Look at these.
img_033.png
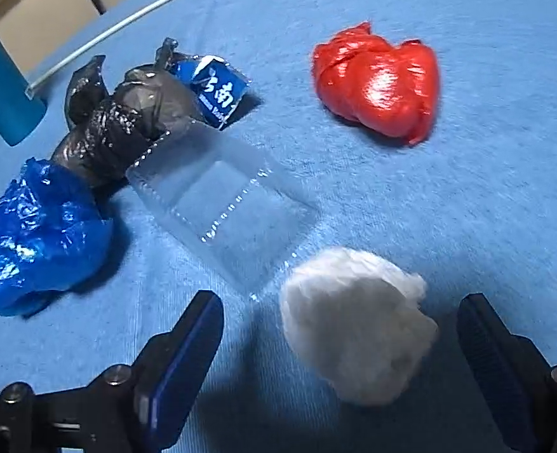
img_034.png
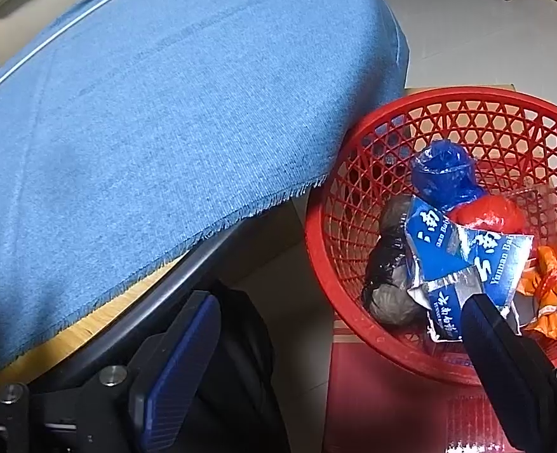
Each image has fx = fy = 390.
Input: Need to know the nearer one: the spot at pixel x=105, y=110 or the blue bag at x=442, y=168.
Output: The blue bag at x=442, y=168
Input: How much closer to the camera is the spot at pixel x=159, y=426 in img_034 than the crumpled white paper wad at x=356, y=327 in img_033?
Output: 2.0 inches
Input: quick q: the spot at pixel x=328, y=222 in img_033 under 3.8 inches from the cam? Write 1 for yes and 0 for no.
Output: 0
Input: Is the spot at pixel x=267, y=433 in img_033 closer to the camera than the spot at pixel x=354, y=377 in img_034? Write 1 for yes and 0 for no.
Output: 1
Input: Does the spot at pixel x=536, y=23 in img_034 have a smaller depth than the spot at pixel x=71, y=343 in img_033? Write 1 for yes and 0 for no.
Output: 0
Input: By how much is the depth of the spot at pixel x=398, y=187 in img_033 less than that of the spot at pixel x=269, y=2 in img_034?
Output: 8.4 inches
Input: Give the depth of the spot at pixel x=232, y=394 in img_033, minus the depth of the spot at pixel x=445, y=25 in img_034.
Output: -47.8 inches
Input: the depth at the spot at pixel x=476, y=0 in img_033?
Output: Around 9.5 inches
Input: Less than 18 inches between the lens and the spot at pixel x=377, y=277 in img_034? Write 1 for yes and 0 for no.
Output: 1
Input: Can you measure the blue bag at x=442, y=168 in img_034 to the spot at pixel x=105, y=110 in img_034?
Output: Around 12.0 inches
